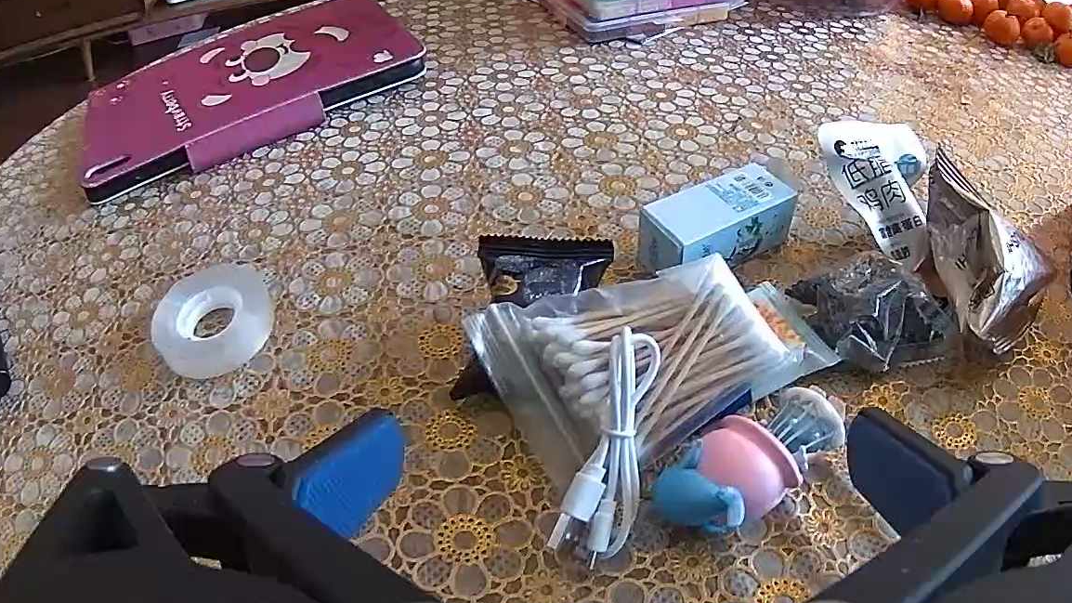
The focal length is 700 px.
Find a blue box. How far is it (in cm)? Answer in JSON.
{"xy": [738, 215], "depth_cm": 30.2}
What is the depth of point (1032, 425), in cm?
25.4
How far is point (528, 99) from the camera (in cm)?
43.3
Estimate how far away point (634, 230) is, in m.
0.339
